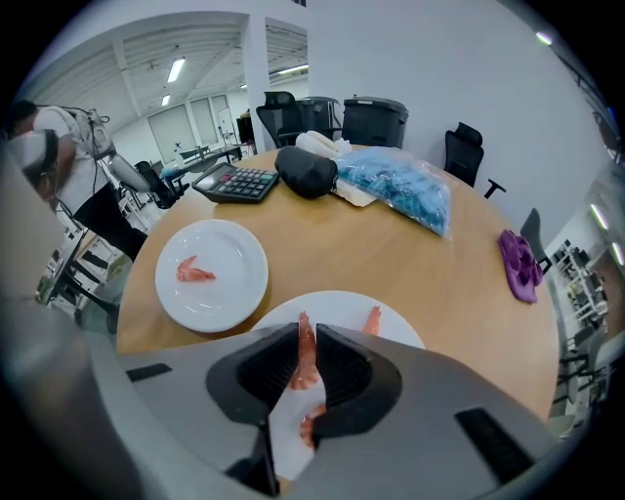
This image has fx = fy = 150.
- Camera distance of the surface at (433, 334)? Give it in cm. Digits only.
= 10.4
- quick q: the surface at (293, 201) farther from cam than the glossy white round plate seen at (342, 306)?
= Yes.
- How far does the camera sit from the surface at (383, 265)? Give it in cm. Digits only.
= 15.6
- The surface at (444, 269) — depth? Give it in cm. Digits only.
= 14.9
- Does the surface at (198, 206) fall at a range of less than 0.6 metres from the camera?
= Yes.
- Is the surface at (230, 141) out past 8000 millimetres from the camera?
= No.
